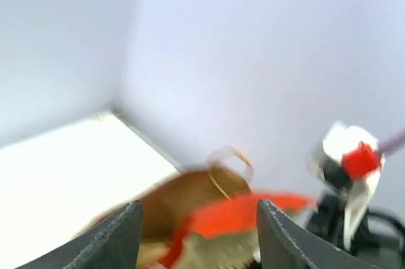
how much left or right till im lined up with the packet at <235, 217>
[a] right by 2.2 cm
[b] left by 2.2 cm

a

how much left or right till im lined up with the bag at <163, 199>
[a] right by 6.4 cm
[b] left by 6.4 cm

b

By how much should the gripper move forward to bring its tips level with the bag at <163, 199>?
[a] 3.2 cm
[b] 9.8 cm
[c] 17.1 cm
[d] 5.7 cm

c

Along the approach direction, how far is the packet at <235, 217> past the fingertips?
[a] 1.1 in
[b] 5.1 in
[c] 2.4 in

c

